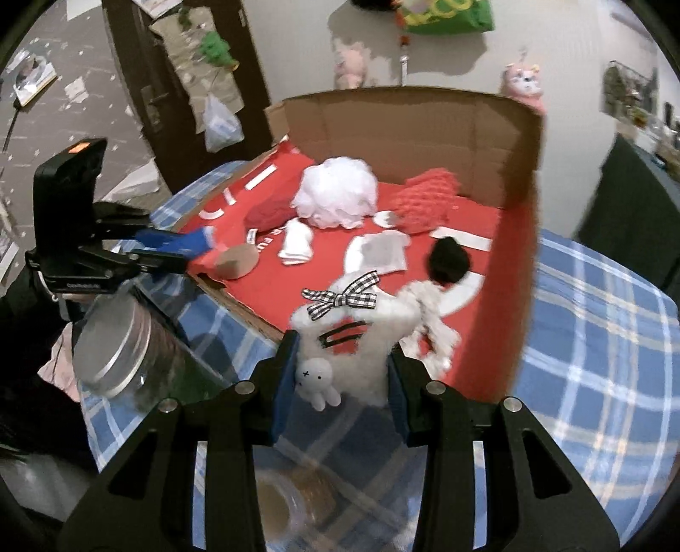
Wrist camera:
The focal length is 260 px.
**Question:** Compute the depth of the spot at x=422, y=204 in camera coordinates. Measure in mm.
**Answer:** It's 248 mm away.

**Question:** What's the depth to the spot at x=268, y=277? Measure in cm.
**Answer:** Roughly 26.8 cm from the viewpoint.

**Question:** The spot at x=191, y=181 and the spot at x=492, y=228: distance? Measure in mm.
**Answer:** I'd say 1404 mm.

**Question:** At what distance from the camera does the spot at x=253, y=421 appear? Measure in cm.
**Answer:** It's about 6.6 cm away.

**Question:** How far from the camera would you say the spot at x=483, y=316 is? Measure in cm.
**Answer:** About 18.6 cm from the camera.

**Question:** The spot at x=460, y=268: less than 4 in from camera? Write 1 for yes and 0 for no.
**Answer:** 0

